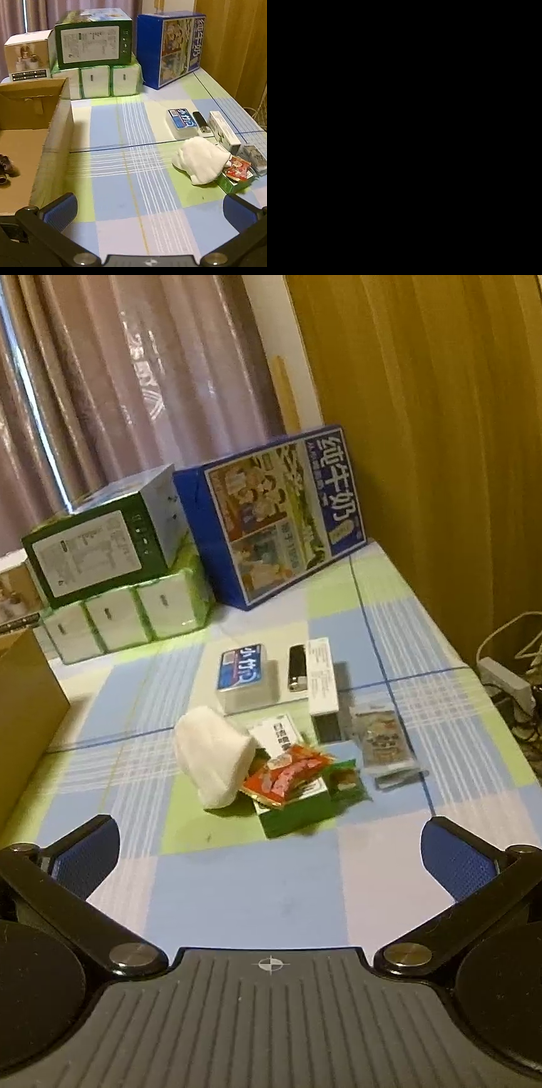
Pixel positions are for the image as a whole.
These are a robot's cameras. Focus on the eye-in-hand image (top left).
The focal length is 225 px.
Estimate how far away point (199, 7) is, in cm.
74.8
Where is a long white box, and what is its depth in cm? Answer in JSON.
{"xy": [224, 130], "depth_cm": 48.9}
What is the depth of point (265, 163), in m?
0.436
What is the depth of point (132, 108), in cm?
60.2
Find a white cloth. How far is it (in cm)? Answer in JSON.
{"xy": [200, 160], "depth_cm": 39.5}
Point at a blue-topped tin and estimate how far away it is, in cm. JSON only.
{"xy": [182, 123], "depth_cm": 51.3}
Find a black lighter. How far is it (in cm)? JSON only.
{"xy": [200, 121], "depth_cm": 56.4}
